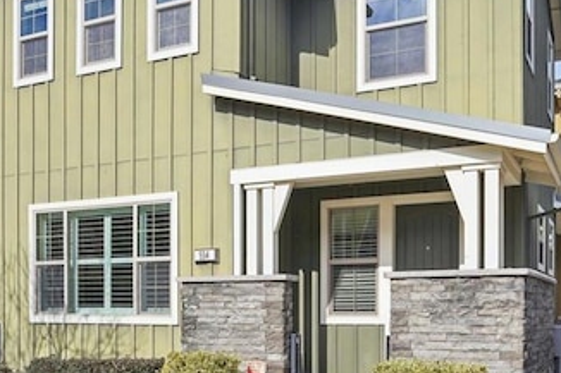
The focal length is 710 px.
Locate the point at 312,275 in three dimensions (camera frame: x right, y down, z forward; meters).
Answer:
(0.44, 1.24, 9.75)

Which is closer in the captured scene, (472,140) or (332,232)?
(472,140)

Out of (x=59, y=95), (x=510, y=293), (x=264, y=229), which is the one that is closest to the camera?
(x=510, y=293)

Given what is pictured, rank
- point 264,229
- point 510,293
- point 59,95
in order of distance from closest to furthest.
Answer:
1. point 510,293
2. point 264,229
3. point 59,95

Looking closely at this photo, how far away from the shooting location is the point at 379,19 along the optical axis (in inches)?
393

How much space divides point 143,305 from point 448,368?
4733mm

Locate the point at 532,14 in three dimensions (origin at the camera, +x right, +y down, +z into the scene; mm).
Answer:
(3518, -2392, 9937)

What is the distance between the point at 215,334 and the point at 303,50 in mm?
4516

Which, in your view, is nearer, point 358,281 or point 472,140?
point 472,140

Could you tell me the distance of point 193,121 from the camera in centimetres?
949

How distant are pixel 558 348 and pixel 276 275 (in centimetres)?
391

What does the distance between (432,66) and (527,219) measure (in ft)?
7.80

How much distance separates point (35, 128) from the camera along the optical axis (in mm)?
10937

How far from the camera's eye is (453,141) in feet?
25.2

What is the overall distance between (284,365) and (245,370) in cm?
45

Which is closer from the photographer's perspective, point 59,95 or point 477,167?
point 477,167

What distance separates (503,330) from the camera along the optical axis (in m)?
6.82

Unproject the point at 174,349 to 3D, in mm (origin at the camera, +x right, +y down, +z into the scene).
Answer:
(-1384, 2145, 9251)

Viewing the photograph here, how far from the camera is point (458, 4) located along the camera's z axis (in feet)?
31.0

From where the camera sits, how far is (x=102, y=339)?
32.5 ft

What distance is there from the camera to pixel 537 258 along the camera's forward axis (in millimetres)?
10258

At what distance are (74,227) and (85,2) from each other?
3.28 m

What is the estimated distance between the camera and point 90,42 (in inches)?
417
